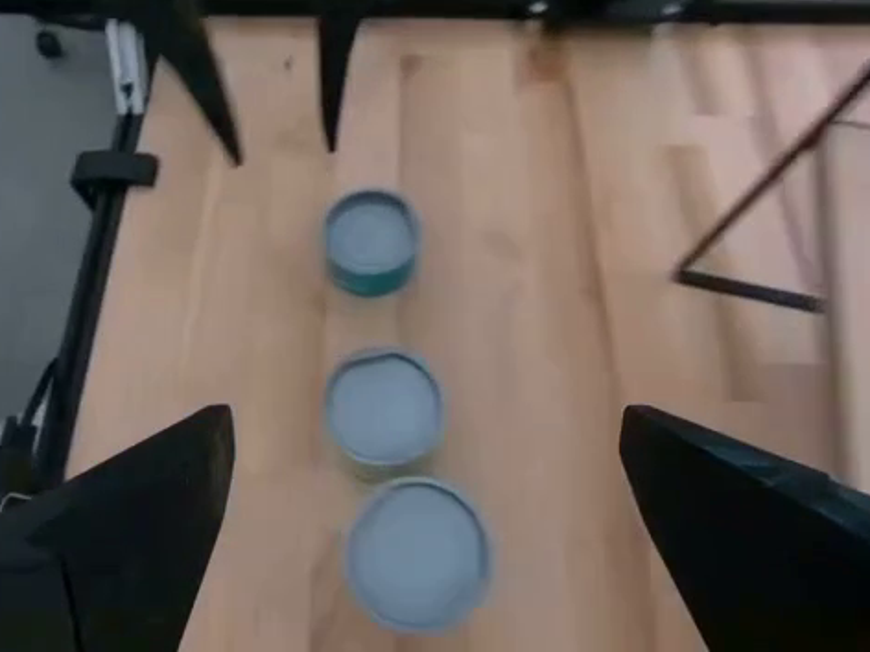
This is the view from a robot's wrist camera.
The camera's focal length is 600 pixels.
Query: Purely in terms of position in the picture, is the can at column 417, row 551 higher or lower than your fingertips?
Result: lower
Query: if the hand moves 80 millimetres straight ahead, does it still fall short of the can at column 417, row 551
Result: yes
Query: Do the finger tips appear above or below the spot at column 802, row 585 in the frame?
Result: above
